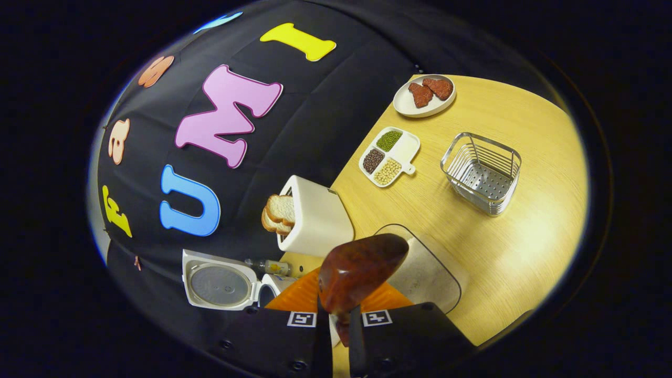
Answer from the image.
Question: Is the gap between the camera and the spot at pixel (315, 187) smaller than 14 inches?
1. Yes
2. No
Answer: 2

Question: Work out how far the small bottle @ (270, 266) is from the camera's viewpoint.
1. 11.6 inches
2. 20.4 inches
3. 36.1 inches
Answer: 2

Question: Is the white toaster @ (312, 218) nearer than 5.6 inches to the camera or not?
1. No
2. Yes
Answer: 1

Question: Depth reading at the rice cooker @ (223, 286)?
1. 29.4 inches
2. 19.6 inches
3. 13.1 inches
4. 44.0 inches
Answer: 3

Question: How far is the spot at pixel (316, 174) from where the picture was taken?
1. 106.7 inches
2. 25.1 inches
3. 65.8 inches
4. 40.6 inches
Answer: 2

